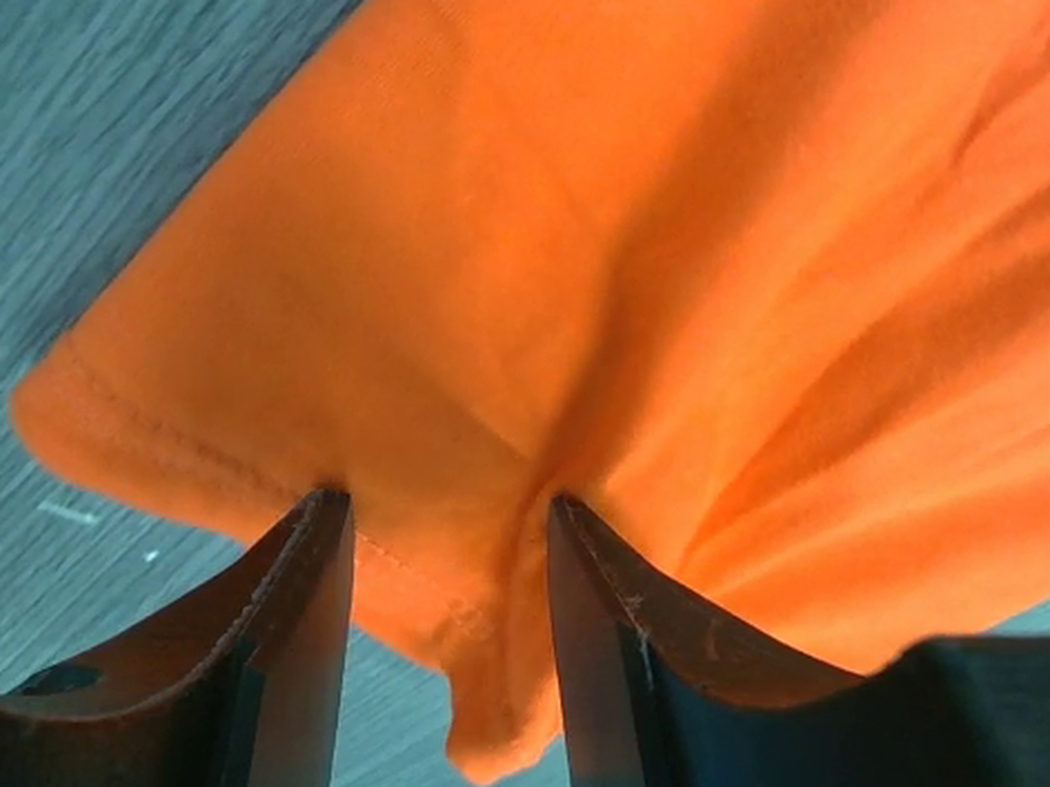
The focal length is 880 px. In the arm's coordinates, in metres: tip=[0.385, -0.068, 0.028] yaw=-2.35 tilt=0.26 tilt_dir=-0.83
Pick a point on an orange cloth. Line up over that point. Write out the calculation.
Orange cloth: pixel (728, 203)
Spot straight below the gripper: (447, 506)
Offset right in the picture ≈ 0.039 m
Offset up in the picture ≈ 0.056 m
Picture right, in the arm's axes = (cos(yaw), sin(yaw)) = (cos(-2.35), sin(-2.35)) = (-0.703, -0.711)
Picture up, in the arm's axes = (-sin(yaw), cos(yaw)) = (0.711, -0.703)
Move = offset right × picture right + offset up × picture up = 0.039 × (-0.703, -0.711) + 0.056 × (0.711, -0.703) = (0.012, -0.067) m
New position = tip + move = (0.385, -0.068) + (0.012, -0.067) = (0.397, -0.135) m
Length of the move = √(0.012² + (-0.067)²) = 0.068 m
Already lined up (within 0.02 m)? 0.068 ≥ 0.02, so no
